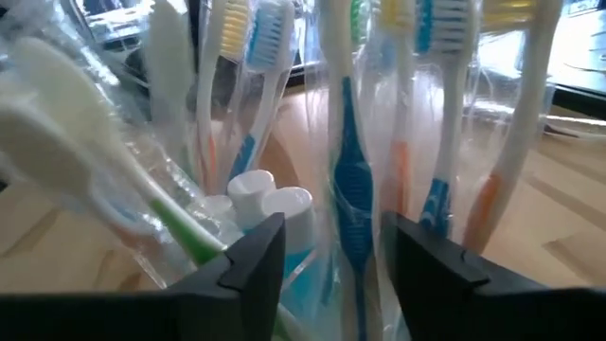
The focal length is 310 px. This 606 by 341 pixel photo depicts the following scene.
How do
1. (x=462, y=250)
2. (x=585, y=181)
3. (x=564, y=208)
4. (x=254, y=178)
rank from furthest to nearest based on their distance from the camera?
(x=585, y=181) → (x=564, y=208) → (x=254, y=178) → (x=462, y=250)

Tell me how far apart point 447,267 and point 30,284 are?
0.332 meters

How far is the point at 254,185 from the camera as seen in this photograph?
13.9cm

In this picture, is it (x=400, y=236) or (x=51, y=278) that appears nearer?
(x=400, y=236)

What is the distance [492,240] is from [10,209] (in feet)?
1.724

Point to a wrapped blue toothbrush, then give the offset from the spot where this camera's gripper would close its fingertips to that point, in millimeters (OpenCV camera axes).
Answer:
(352,190), offset (3, -12, -14)

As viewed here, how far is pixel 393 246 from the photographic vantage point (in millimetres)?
94

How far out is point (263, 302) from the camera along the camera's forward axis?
7.3 centimetres

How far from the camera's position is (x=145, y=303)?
0.111ft

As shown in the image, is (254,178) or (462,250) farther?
(254,178)

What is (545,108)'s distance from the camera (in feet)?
1.153

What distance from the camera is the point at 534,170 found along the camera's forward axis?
0.264 metres

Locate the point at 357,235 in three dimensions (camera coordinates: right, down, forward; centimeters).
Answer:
(1.6, 2.1, 9.8)

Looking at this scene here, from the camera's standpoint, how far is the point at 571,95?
339mm

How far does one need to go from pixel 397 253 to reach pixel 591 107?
36.9 centimetres

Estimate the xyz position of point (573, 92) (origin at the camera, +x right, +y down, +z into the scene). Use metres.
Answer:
(0.297, -0.087, 0.339)

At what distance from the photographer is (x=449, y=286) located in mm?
65
